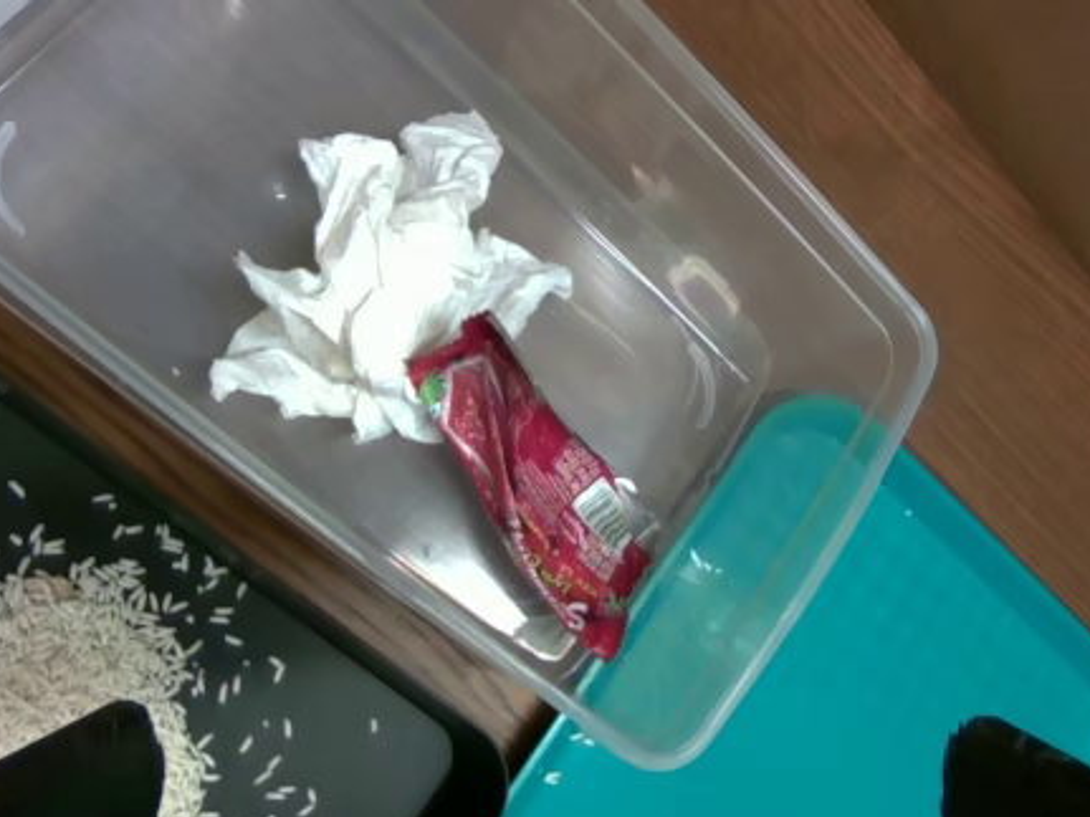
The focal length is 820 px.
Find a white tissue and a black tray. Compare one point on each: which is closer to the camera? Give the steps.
White tissue: at (410, 274), depth ≈ 27.5 cm
Black tray: at (410, 782), depth ≈ 31.7 cm
Compare the depths: 27.5 < 31.7
Closer to the camera: white tissue
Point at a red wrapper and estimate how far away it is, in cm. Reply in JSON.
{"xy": [545, 481], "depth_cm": 31.0}
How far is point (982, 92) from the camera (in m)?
0.433
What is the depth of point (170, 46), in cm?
30.2
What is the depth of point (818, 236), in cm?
28.7
